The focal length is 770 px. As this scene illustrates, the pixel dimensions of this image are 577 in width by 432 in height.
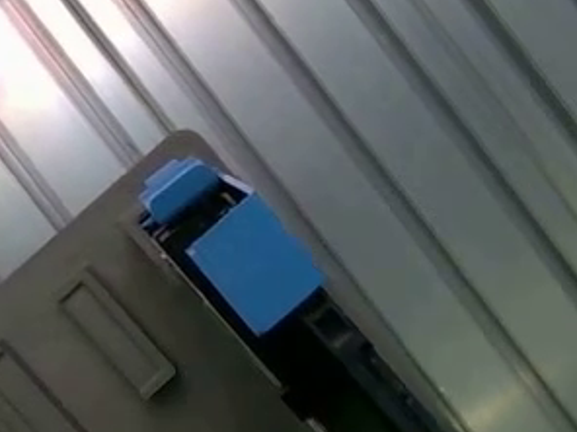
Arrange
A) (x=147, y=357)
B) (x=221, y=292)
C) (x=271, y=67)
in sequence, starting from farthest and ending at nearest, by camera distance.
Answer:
1. (x=271, y=67)
2. (x=147, y=357)
3. (x=221, y=292)

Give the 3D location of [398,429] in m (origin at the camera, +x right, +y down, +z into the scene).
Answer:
(0.025, 0.049, 0.182)

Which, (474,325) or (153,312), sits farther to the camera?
(474,325)

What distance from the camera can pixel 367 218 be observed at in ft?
1.117

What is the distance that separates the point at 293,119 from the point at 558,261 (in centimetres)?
13.2

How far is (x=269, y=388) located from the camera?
32.6cm

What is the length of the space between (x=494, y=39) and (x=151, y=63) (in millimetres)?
150

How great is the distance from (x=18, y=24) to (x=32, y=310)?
0.122 metres

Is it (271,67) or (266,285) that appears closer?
(266,285)

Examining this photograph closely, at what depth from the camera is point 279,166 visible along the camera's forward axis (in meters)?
0.334

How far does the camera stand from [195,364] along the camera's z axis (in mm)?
320

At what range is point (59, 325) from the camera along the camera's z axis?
0.311m

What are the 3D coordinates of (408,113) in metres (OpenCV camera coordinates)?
(0.051, -0.044, 0.343)

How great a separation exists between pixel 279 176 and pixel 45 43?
0.115 metres

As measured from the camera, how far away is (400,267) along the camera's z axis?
0.343 metres

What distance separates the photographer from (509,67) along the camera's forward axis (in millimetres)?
350

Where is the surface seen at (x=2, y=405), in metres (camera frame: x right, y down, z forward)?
(-0.115, 0.077, 0.298)

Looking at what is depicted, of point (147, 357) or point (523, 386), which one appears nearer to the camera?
point (147, 357)

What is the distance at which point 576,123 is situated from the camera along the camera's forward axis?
1.166 feet

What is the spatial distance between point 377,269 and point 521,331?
7.0 centimetres

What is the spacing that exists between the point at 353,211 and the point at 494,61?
0.296 ft

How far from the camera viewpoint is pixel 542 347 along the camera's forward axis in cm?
35.3

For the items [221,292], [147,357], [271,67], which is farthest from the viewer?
[271,67]
